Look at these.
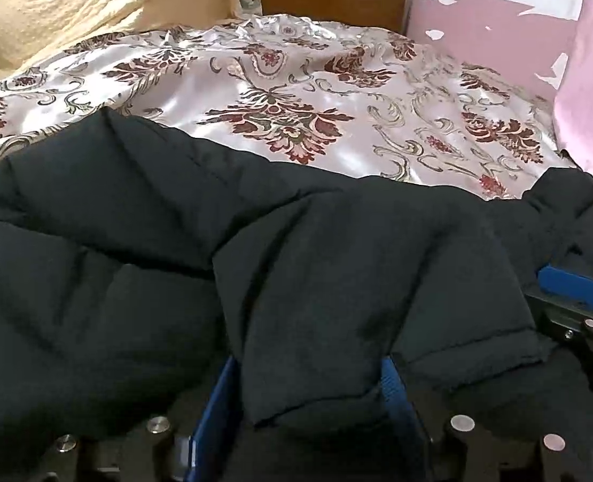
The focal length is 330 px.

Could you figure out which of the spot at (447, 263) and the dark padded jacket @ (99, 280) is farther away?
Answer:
When the spot at (447, 263) and the dark padded jacket @ (99, 280) are compared by camera distance, the farther is the spot at (447, 263).
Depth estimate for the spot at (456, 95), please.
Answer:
Looking through the camera, the spot at (456, 95) is about 61.8 cm away.
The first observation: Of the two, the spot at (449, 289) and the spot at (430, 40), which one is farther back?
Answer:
For the spot at (449, 289) versus the spot at (430, 40), the deeper object is the spot at (430, 40).
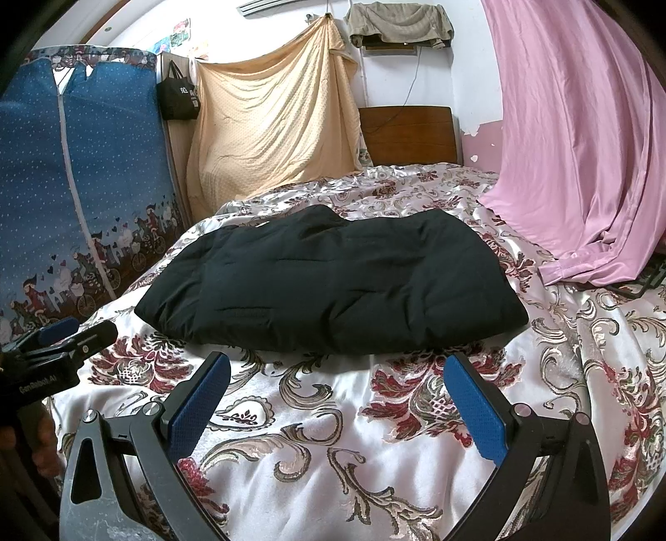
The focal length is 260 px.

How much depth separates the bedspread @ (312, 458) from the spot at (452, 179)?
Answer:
Along the optical axis, the spot at (452, 179) is offset behind the bedspread @ (312, 458) by 101.4 cm.
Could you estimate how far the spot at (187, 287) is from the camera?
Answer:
The spot at (187, 287) sits 34.2 cm from the camera.
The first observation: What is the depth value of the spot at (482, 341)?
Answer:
The distance from the camera to the spot at (482, 341) is 10.7 cm.
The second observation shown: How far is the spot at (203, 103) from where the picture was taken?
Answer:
The estimated depth of the spot at (203, 103) from the camera is 128.4 cm.
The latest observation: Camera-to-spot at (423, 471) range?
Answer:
The distance from the camera to the spot at (423, 471) is 11.7 cm.
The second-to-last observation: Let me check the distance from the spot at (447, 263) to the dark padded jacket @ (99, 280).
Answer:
The actual distance between the spot at (447, 263) and the dark padded jacket @ (99, 280) is close to 13.2 cm.
